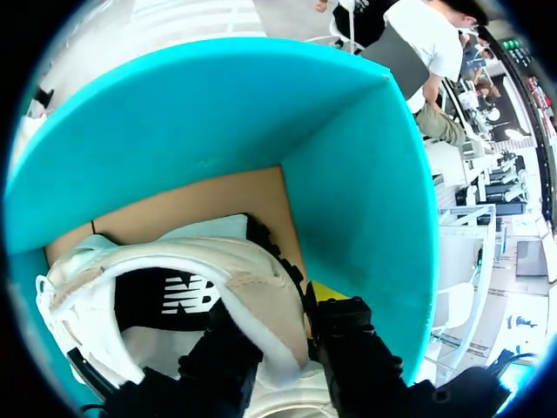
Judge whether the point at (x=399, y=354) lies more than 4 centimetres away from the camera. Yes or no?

yes

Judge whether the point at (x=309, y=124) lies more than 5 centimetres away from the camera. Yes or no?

yes

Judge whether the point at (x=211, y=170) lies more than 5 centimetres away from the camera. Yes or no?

yes

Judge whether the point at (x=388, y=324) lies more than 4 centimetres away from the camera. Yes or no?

yes

